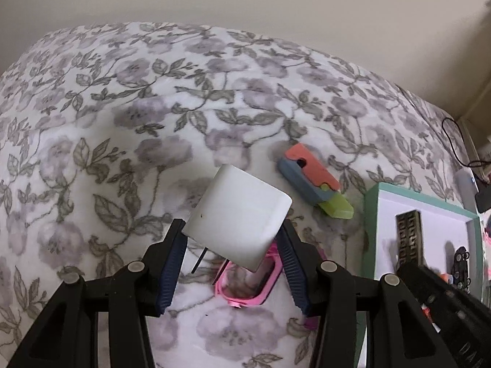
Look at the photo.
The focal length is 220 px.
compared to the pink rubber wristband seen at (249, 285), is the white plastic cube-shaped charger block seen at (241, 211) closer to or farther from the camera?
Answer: Closer
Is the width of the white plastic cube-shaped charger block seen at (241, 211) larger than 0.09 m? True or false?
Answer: False
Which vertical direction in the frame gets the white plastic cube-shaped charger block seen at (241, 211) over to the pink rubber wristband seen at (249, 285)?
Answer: Down
